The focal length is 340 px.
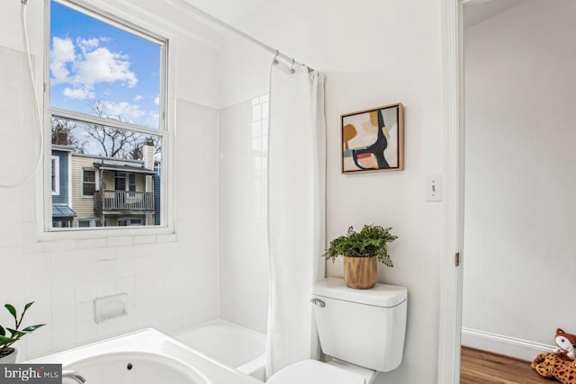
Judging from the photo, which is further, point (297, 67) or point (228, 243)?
point (228, 243)

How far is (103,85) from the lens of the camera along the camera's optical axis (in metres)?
2.19

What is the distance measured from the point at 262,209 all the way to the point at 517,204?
2.00 metres

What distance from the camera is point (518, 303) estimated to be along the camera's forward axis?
266 cm

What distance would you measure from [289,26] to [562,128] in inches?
83.9

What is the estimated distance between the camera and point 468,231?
2934 mm

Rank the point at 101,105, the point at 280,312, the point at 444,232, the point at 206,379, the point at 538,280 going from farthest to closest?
the point at 538,280
the point at 101,105
the point at 280,312
the point at 444,232
the point at 206,379

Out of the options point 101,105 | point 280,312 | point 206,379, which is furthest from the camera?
point 101,105

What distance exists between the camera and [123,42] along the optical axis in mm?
2301

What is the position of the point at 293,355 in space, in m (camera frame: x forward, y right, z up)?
(1.83, 0.03, -0.88)

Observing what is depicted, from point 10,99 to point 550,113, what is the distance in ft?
11.4

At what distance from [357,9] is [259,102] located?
90cm

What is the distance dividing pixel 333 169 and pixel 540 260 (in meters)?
1.86

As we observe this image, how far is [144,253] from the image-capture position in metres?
2.28

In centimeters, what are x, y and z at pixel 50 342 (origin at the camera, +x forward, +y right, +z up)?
(185, -128, -81)

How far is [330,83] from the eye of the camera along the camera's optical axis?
2.00 meters

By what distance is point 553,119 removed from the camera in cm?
255

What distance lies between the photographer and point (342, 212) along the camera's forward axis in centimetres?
194

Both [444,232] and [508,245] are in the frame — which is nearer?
[444,232]

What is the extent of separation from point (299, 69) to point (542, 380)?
2.59 m

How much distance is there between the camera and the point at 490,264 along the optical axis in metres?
2.80

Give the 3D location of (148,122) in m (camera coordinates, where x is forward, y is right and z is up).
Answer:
(2.41, -0.99, 0.49)

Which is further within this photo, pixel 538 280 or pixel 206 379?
pixel 538 280
